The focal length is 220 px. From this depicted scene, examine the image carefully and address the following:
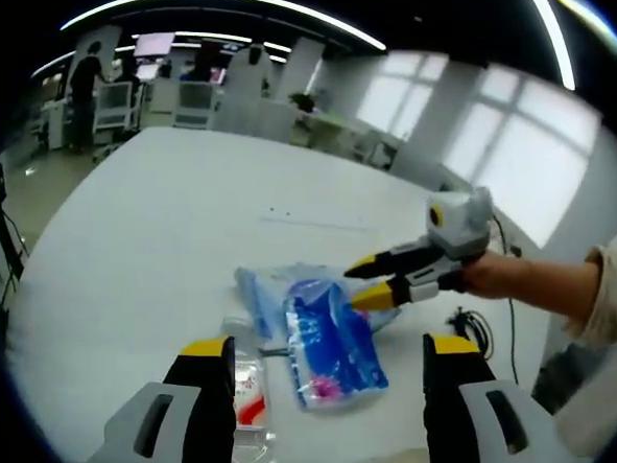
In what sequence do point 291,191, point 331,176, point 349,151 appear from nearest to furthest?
1. point 291,191
2. point 331,176
3. point 349,151

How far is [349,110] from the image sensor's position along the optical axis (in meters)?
4.18

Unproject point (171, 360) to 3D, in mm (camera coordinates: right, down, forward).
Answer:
(-140, 124, 163)

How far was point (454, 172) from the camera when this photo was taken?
7.247 feet

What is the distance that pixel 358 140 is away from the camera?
2.98 meters

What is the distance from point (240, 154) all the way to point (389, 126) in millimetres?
3303

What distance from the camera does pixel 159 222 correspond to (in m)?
0.31

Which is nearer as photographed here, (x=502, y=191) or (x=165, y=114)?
(x=502, y=191)

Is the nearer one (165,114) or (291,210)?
(291,210)

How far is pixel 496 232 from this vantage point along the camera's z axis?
4.003 feet

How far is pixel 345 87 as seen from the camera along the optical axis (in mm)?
4344

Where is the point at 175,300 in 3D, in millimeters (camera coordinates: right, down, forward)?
(-158, 78, 220)

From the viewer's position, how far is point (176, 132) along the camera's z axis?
0.69 metres

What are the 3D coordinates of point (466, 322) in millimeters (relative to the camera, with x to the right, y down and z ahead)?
(323, 184, 344)

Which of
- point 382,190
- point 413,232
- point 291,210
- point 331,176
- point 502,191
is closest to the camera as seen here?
point 291,210

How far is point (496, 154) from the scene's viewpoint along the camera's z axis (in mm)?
1687

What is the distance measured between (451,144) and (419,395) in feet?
9.62

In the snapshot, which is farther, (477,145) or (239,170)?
(477,145)

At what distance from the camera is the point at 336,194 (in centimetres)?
63.6

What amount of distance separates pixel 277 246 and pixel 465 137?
9.289ft

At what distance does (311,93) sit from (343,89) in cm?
148.9

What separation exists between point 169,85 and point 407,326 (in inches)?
209.43

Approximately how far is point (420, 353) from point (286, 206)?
1.258 ft
